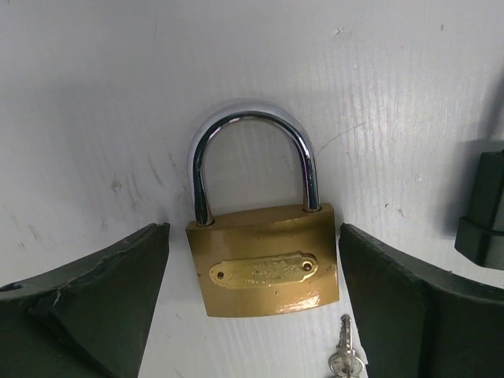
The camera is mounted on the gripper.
The way the key must go, vertically in the frame, to land at the black padlock at 480,232 is up.
The key sits, compared with the black padlock at 480,232, to the left in the photo.
For the brass padlock at 264,261 versus the key in the camera frame, the vertical direction is up.
Horizontal move in the image needed to bring the brass padlock at 264,261 to the black padlock at 480,232: right.
